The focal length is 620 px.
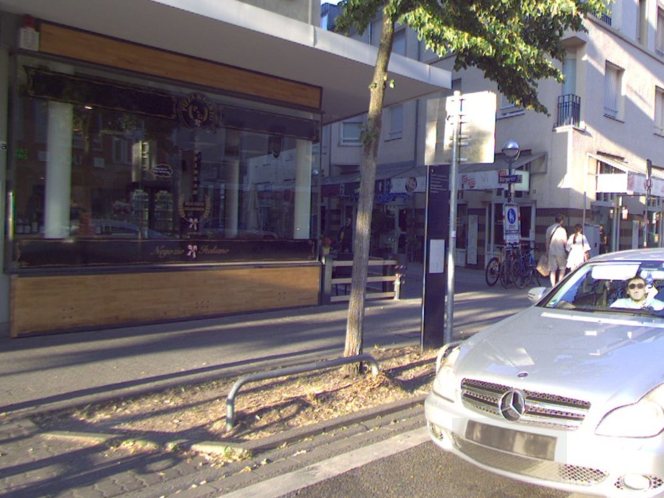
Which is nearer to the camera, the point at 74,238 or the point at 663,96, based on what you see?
the point at 74,238

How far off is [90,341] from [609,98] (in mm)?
16497

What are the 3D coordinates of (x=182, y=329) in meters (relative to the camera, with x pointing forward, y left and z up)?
(8.48, 1.91, -1.01)

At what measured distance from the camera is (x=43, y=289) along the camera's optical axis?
8.02 metres

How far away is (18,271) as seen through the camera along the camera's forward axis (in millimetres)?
7784

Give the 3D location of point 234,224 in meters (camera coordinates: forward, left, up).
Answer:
(14.57, 2.16, 0.54)

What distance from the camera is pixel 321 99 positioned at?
10626 mm

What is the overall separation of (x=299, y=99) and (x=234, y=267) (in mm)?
2879

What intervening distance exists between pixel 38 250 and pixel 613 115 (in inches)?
636

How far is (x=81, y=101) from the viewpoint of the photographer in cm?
816

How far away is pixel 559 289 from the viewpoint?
4762 millimetres

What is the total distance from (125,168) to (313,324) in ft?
37.4

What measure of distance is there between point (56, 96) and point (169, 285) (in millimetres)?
2718

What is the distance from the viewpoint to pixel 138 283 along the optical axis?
875 cm

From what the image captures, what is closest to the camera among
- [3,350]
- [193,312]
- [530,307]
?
[530,307]

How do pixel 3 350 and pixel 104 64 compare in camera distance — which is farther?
pixel 104 64

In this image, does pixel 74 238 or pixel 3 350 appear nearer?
pixel 3 350

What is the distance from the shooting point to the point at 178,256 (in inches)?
358

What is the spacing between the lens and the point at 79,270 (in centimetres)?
825

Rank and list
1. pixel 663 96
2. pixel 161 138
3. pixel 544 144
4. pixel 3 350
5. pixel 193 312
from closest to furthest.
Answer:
pixel 3 350, pixel 193 312, pixel 544 144, pixel 161 138, pixel 663 96

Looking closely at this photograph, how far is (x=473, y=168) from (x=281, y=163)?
1859 centimetres

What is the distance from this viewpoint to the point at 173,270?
905 cm

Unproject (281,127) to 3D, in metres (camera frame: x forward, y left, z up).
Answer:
(10.03, 0.78, 1.87)
